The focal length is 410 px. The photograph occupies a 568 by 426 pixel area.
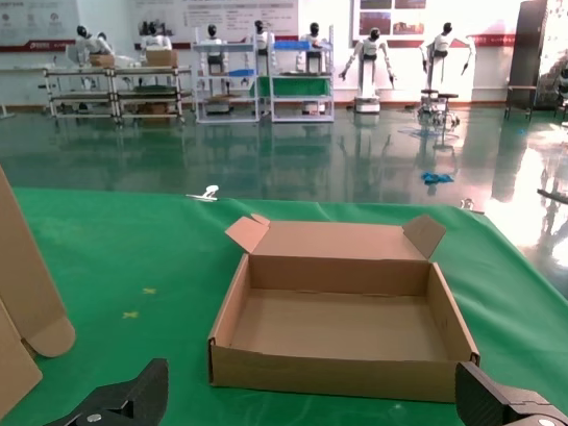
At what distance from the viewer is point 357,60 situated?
18.512 ft

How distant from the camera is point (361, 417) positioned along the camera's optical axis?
0.36m

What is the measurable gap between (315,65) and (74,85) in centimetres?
313.0

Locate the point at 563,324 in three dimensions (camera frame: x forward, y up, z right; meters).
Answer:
(0.479, -0.135, 0.337)

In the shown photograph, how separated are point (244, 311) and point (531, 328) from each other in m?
0.34

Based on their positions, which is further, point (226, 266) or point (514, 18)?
point (514, 18)

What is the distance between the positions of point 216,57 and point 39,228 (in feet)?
16.24

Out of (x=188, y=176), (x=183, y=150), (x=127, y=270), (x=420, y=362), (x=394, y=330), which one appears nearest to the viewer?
(x=420, y=362)

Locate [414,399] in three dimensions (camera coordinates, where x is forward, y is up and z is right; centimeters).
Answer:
(37.3, -17.2, 12.0)

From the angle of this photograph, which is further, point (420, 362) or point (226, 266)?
point (226, 266)

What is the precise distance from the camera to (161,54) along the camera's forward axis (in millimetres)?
4948

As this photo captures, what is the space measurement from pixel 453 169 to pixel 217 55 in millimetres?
3262

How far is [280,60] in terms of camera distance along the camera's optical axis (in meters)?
5.26

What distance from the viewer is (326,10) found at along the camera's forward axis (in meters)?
5.52

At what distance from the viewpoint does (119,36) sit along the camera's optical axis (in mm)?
5471

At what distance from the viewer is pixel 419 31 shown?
5.58m

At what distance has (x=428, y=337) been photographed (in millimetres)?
458

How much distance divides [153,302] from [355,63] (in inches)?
226.45

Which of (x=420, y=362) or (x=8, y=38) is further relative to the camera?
(x=8, y=38)

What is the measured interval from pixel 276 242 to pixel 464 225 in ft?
1.25

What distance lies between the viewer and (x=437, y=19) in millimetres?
5521

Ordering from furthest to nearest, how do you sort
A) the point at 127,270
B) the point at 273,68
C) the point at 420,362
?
the point at 273,68 → the point at 127,270 → the point at 420,362

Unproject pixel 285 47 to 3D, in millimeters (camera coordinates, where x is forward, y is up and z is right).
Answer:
(5087, 2086, 14)
